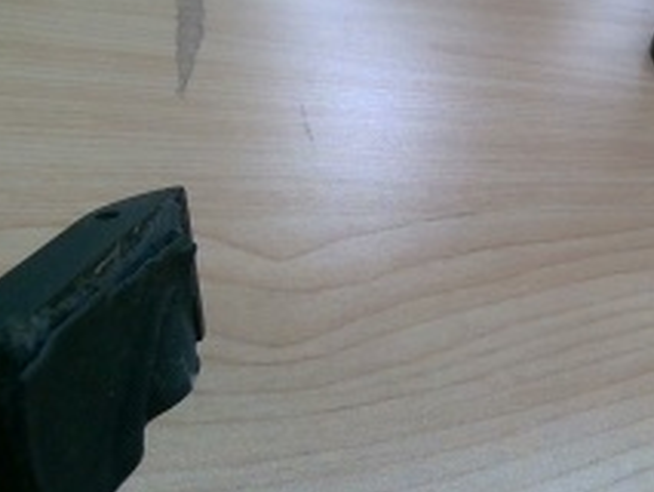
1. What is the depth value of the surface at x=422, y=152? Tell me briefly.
The surface at x=422, y=152 sits about 20.6cm away.
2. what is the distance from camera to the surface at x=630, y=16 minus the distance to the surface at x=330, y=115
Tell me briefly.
by 10.1cm
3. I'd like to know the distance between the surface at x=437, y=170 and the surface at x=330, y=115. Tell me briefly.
I'd say 3.9cm.
